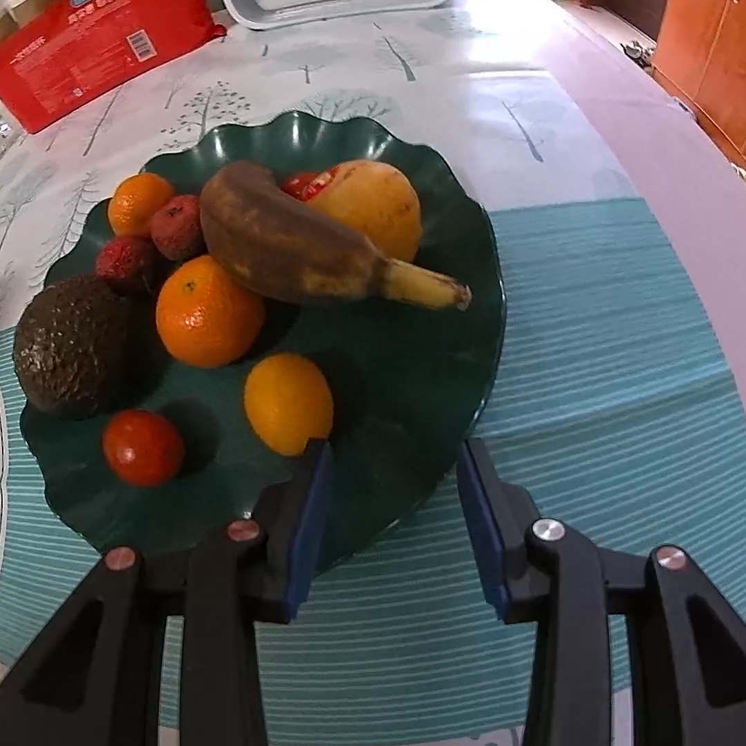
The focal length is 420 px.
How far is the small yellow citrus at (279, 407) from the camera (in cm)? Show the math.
Real size ~ 3.1 cm
Edges: (250, 426), (325, 379)
Size in the image = sqrt((325 - 250)**2 + (426 - 379)**2) = 89 px
Depth = focal length * real size / size in the image = 420 * 3.1 / 89 = 14.6 cm
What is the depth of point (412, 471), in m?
0.131
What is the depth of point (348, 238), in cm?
11.2
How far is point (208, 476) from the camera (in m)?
0.149
